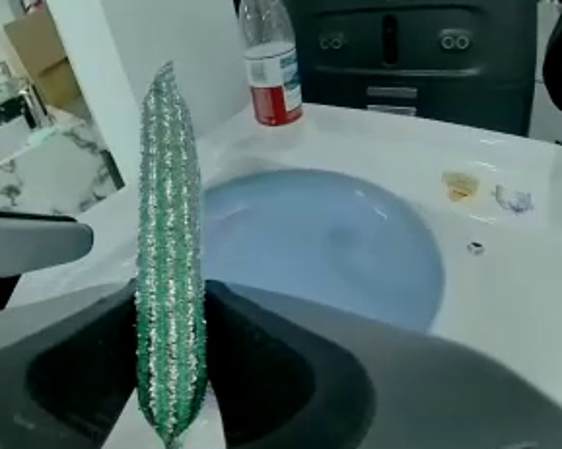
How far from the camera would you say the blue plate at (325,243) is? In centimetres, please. 29.8 centimetres
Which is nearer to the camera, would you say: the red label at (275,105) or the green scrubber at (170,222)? the green scrubber
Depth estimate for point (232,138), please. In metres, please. 0.405 metres
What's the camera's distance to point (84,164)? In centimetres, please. 56.7 centimetres
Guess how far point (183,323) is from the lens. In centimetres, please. 9.0 centimetres
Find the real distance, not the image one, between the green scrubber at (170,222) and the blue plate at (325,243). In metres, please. 0.217 metres
